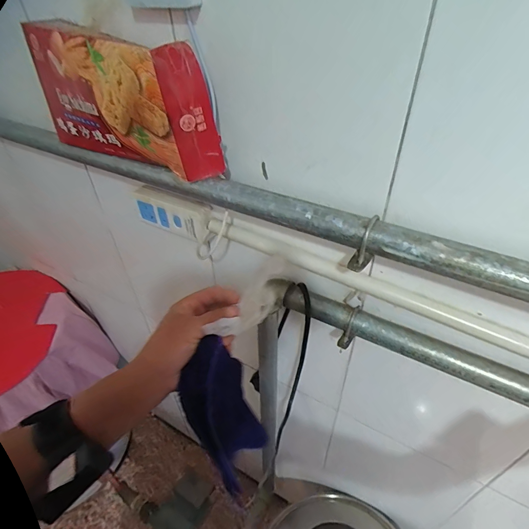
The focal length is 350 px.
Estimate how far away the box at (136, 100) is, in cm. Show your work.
Edge pixels: (22, 23), (223, 174)
Actual span ≈ 29.3 cm
Span in the image = √((223 - 22)² + (174 - 23)²) = 251 px
Distance from the camera = focal length × actual span / span in the image = 350 × 29.3 / 251 = 40.9 cm
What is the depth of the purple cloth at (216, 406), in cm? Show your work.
Edge pixels: (191, 357), (239, 495)
Actual span ≈ 17.7 cm
Span in the image = √((239 - 191)² + (495 - 357)²) = 146 px
Distance from the camera = focal length × actual span / span in the image = 350 × 17.7 / 146 = 42.4 cm
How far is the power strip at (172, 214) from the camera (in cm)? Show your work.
Edge pixels: (132, 195), (208, 224)
Actual span ≈ 12.0 cm
Span in the image = √((208 - 132)² + (224 - 195)²) = 81 px
Distance from the camera = focal length × actual span / span in the image = 350 × 12.0 / 81 = 51.9 cm
